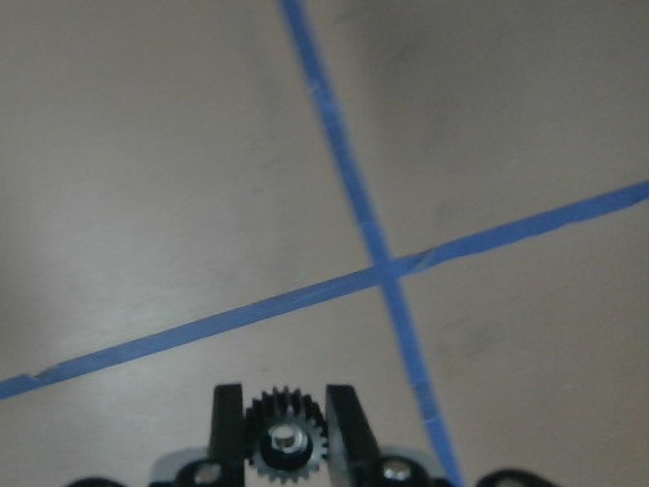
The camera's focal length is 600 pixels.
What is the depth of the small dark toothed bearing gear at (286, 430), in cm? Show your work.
Physical size ~ 2.3 cm
Edge pixels: (286, 387), (286, 481)
Apparent size = 481 - 387 = 94 px
Depth = focal length * physical size / apparent size = 600 * 2.3 / 94 = 14.7 cm
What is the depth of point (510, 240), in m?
0.284
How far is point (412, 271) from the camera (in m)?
0.289
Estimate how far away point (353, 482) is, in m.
0.119
